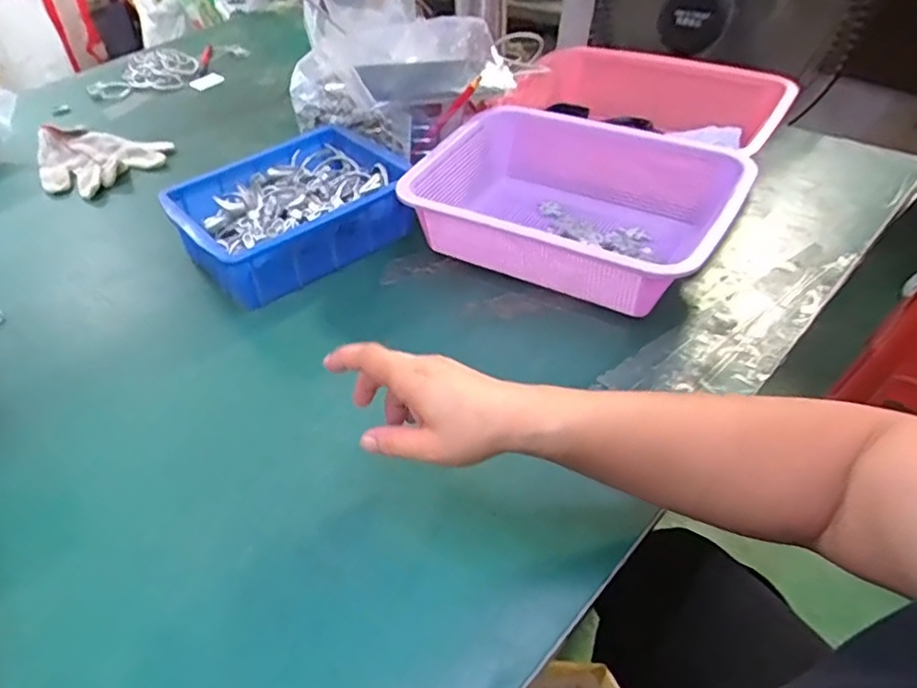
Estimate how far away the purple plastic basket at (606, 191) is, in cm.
65.7
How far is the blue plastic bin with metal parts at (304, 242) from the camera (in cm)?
70.7
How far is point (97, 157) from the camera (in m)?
0.855
